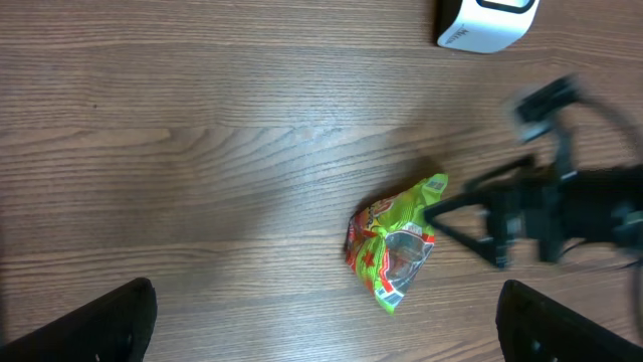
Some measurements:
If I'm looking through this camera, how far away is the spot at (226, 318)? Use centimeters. 36.3
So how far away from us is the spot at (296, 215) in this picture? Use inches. 14.7
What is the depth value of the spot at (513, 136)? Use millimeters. 431
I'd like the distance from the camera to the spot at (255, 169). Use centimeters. 36.1
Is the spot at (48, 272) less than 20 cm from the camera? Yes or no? no
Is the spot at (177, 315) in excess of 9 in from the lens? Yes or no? yes
